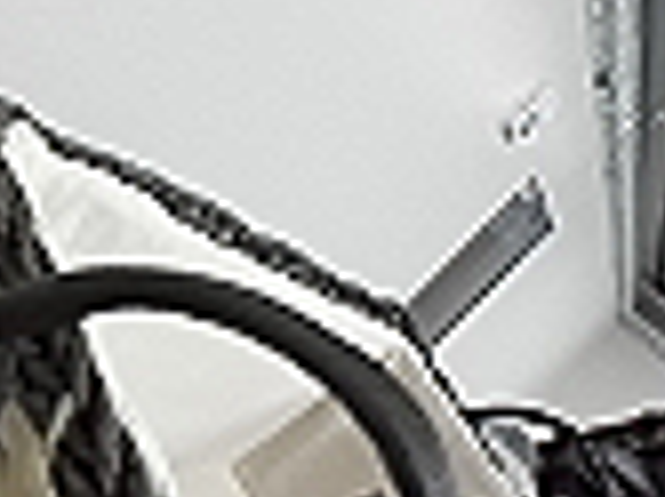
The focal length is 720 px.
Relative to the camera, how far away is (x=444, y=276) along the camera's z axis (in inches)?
78.24

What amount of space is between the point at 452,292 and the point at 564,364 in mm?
2165

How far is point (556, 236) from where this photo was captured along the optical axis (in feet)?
7.632

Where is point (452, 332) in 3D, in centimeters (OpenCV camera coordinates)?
(37.9, 26.8, 235.6)

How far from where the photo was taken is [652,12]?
4.879 ft

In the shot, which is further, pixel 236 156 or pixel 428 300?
pixel 428 300

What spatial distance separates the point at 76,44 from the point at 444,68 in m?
0.673

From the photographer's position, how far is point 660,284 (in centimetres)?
412.5

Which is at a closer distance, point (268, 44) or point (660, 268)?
point (268, 44)

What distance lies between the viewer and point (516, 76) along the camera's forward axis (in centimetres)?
139.6

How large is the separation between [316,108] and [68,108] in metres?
0.395

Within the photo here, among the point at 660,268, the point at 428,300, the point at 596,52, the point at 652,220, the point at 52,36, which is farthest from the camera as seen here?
the point at 660,268

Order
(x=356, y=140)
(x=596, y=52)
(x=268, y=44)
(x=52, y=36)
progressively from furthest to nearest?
1. (x=596, y=52)
2. (x=356, y=140)
3. (x=268, y=44)
4. (x=52, y=36)

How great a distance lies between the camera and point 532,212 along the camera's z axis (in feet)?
6.646

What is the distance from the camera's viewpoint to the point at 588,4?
4.554ft

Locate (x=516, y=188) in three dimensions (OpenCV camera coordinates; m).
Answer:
(0.450, -0.150, 1.813)

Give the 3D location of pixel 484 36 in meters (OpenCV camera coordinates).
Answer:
(0.255, -0.359, 1.225)

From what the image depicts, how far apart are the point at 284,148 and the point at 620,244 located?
2170 mm

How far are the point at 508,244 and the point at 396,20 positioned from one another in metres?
1.180

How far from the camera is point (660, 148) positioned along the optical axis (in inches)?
89.11

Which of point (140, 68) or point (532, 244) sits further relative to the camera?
point (532, 244)

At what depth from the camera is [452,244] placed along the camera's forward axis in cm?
180.1

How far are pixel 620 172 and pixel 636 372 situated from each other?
2139 mm
